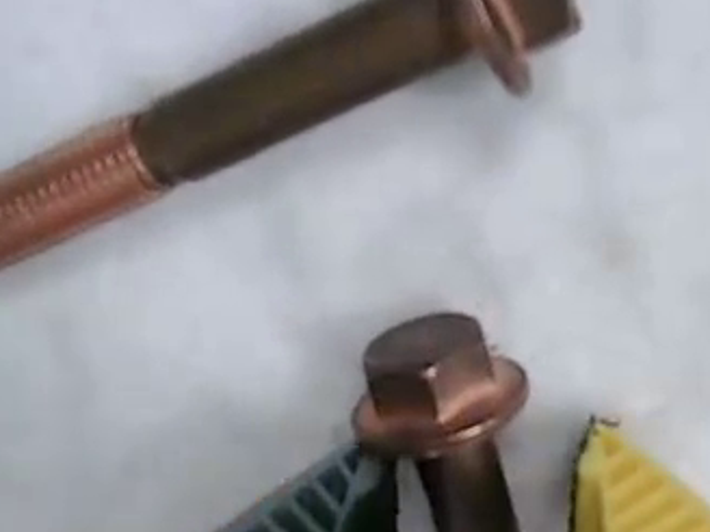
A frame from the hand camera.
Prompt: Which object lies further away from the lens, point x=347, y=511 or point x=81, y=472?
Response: point x=81, y=472

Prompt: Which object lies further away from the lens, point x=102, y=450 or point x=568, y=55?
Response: point x=102, y=450

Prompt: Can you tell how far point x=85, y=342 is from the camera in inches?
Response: 4.8 inches

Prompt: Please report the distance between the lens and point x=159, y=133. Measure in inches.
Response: 4.1 inches

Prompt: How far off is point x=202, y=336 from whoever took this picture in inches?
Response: 4.7 inches

